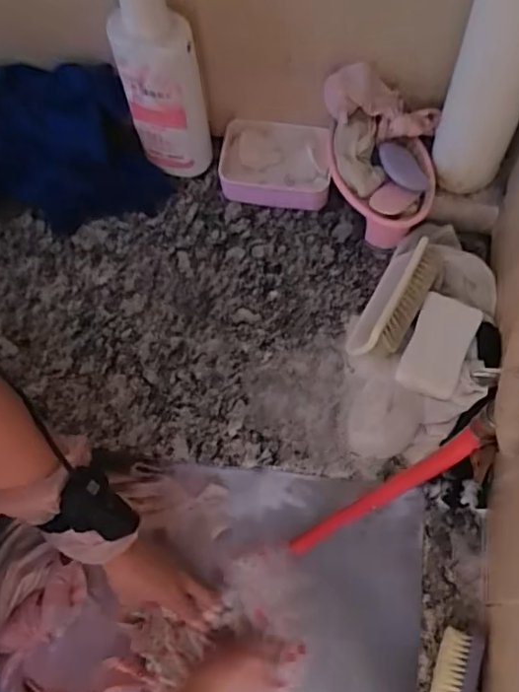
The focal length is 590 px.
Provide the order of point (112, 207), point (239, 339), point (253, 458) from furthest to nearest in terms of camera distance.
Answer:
point (112, 207) > point (239, 339) > point (253, 458)

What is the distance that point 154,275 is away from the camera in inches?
27.86

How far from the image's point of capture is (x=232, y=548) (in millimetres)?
669

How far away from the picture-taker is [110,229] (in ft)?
2.403

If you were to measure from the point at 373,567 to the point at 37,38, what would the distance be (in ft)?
2.242

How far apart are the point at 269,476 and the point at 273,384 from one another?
13.1 centimetres

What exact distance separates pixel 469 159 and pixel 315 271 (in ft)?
0.661

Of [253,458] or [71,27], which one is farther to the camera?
[71,27]

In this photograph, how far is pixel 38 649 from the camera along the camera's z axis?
0.633 meters

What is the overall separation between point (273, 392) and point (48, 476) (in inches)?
9.82

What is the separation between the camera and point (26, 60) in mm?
719

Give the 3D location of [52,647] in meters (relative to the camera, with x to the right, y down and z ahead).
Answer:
(-0.235, 0.342, 0.636)

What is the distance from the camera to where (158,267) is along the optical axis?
28.00 inches

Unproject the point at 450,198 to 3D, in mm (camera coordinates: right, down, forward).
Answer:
(214, -159, 681)

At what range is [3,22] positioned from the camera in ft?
2.273

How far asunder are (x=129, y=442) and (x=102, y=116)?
35.9 cm

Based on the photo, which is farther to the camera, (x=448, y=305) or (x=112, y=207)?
(x=112, y=207)

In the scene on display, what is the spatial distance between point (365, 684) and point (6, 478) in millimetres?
446

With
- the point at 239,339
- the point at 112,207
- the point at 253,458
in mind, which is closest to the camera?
the point at 253,458

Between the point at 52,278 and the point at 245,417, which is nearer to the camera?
the point at 245,417

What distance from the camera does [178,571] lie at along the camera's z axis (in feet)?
2.137

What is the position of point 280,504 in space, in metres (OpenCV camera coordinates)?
(0.026, 0.192, 0.688)

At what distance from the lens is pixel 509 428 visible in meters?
0.339
